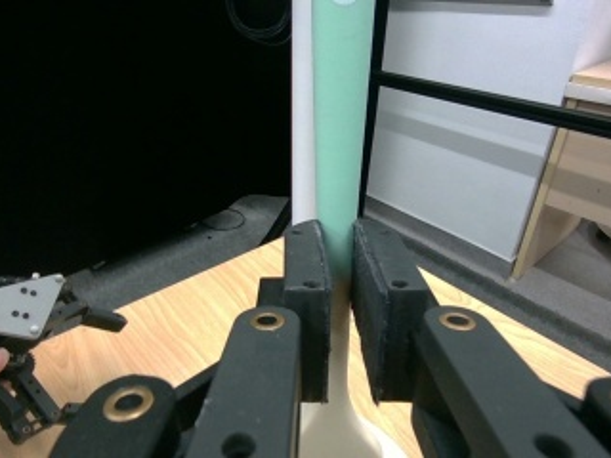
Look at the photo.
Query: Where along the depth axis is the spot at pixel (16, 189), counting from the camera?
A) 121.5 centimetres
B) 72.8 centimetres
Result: A)
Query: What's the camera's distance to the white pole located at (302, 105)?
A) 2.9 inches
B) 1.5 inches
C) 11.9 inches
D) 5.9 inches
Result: D)
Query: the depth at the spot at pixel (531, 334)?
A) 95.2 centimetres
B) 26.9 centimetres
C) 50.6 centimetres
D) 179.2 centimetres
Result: C)
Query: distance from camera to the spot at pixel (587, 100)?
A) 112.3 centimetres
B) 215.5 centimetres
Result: A)
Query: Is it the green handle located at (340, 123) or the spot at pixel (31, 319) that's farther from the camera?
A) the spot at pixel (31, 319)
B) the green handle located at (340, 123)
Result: A)
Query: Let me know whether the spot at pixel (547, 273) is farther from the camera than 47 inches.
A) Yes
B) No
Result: A)
